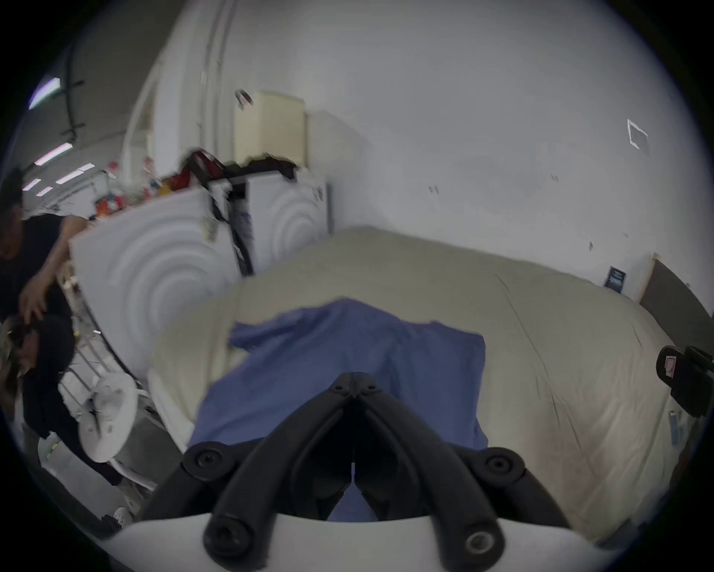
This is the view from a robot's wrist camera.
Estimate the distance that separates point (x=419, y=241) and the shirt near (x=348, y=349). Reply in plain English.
My estimate is 28.7 inches.
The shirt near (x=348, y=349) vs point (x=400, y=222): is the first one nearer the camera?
yes
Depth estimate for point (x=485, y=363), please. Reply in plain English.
13.6 inches.
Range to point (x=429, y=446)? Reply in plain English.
I'd estimate 2.0 inches.
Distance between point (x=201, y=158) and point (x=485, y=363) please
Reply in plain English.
Looks like 36.4 inches.
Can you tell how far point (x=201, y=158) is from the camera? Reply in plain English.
Looks like 18.1 inches.
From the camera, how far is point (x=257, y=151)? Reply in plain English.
Approximately 33.0 inches.
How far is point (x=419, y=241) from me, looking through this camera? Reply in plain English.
Point (x=419, y=241) sits about 37.7 inches away.
